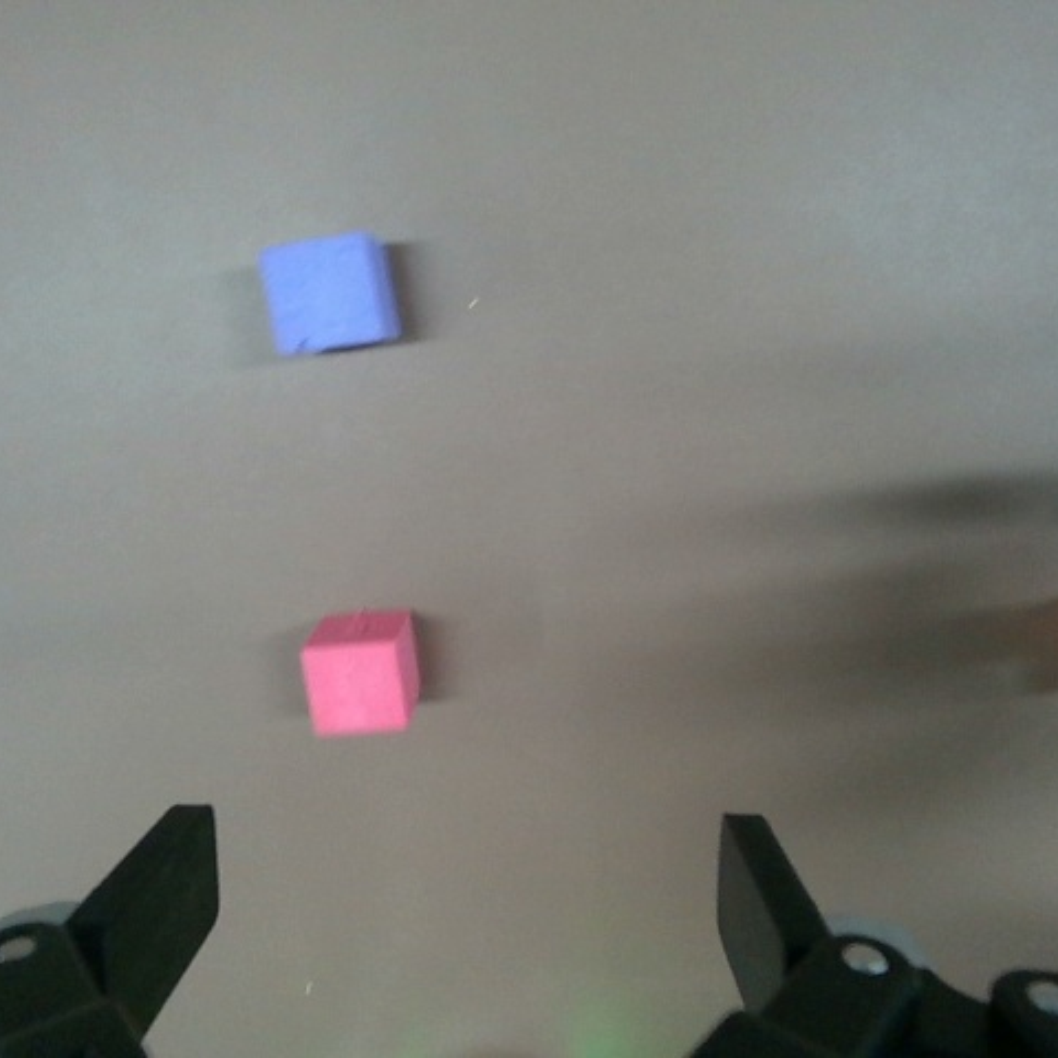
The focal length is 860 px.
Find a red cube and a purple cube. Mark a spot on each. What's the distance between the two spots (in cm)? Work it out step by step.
Red cube: pixel (358, 671), depth ≈ 53.2 cm
Purple cube: pixel (329, 294), depth ≈ 47.6 cm
Gap across the image ≈ 21.9 cm
Depth gap = 53.2 - 47.6 = 5.6 cm
Total distance = √(gap across the image² + depth gap²) = √(21.9² + 5.6²) = 22.6 cm
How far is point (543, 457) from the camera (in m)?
0.56
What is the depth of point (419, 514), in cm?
56.7
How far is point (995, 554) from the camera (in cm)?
56.7
